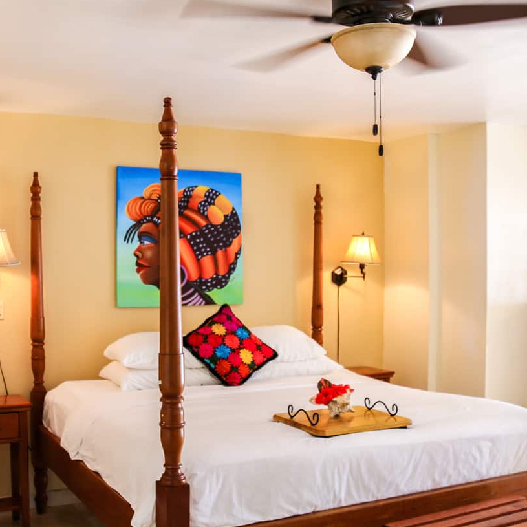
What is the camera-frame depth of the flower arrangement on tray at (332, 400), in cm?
323.0
